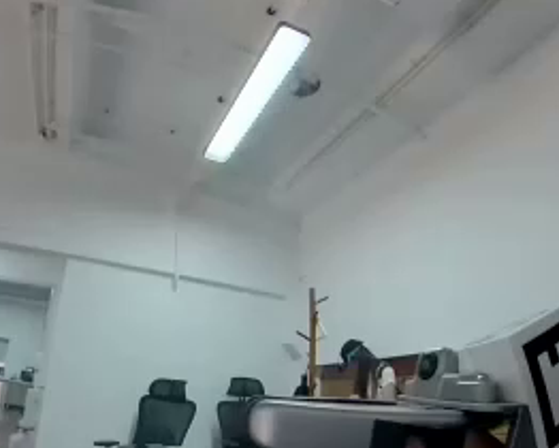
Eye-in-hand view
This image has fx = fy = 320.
(1) Point (80, 152) is how far from point (73, 391)?
1) 5.27 meters 2) 3.53 meters 3) 2.37 meters 4) 7.87 meters
Solution: 3
(2) Please tell me the depth of point (80, 152) as seen from the camera.
1) 0.62 meters 2) 1.33 meters 3) 2.86 meters
Solution: 3
(3) Estimate the distance that separates point (118, 88) and point (304, 229).
1) 2.55 meters 2) 1.57 meters
Solution: 1
(4) camera distance: point (304, 229) less than point (118, 88)?
1) No 2) Yes
Solution: 1
(5) Can you tell if point (3, 338) is more than 6 meters away from the camera?
1) Yes 2) No
Solution: 2
(6) Need depth of point (218, 26) from the camera.
1) 1.46 meters 2) 2.25 meters
Solution: 2
(7) Which has more distance from the camera: point (26, 178) or point (73, 391)?
1) point (26, 178) 2) point (73, 391)
Solution: 1
(8) Not the pixel distance, the real one: how far is point (26, 178) from point (3, 338)?
1) 1.43 meters 2) 2.43 meters
Solution: 2
